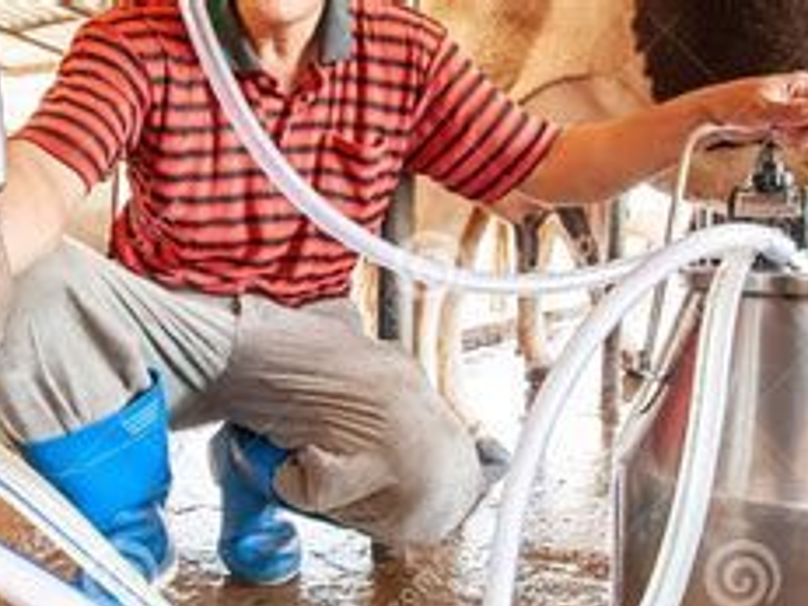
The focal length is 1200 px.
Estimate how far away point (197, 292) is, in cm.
142.8
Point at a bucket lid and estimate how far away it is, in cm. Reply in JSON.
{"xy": [806, 285], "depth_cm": 112.0}
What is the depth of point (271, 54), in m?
1.364
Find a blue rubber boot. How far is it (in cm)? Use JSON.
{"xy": [110, 506], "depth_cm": 136.9}
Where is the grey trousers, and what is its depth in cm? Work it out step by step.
Location: (239, 383)
Endpoints: (12, 310), (480, 471)
Apparent size = sqrt((480 - 12)^2 + (471 - 310)^2) = 495 px
Actual size: about 58.2 cm
Depth = focal length * actual size / apparent size = 1200 * 58.2 / 495 = 141.1 cm
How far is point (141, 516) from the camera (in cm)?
139.1
